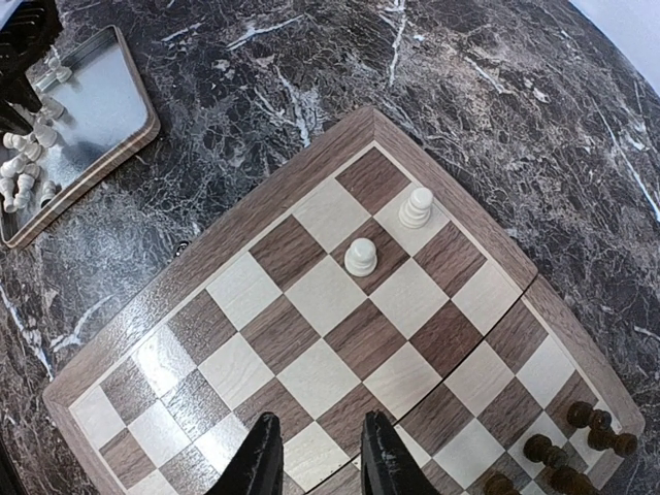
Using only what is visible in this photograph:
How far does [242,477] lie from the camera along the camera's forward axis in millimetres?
61

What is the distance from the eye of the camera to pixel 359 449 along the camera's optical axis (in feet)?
0.515

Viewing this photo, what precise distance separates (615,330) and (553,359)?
0.081 metres

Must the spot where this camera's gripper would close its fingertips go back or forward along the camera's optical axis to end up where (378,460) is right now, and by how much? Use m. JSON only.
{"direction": "back", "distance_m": 0.024}

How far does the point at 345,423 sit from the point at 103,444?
145 millimetres

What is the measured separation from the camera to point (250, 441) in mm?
75

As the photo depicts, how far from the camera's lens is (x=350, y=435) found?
0.522 feet

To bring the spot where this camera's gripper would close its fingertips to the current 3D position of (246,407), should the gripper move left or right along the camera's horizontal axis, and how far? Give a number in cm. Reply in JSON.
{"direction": "left", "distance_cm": 3.8}

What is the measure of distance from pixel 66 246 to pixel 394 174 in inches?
9.35

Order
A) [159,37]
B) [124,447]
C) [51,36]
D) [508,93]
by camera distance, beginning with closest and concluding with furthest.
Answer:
1. [51,36]
2. [124,447]
3. [508,93]
4. [159,37]

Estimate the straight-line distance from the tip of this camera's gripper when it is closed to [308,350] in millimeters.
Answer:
78

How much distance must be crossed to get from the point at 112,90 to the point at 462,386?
0.339 meters

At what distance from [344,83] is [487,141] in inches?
4.32

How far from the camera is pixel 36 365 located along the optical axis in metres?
0.199

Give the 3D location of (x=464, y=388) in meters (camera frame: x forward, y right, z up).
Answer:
(0.161, 0.073, -0.071)

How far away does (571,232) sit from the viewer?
202mm

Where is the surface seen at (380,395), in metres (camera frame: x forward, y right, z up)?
(0.163, 0.029, -0.073)

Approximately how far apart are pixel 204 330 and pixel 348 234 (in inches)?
3.58

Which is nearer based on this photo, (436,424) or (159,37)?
(436,424)

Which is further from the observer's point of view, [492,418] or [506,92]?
[506,92]

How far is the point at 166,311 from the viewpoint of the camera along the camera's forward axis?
180 millimetres

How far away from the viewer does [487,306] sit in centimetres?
17.0

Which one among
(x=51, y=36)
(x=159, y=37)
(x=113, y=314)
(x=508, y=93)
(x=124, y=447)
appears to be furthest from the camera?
(x=159, y=37)

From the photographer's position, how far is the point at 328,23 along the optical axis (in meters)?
0.254

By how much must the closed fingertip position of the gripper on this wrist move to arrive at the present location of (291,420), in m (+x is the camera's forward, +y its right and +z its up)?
(0.069, -0.015, -0.034)

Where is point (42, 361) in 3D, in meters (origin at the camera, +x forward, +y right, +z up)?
(0.200, -0.209, -0.085)

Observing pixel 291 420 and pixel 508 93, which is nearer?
pixel 291 420
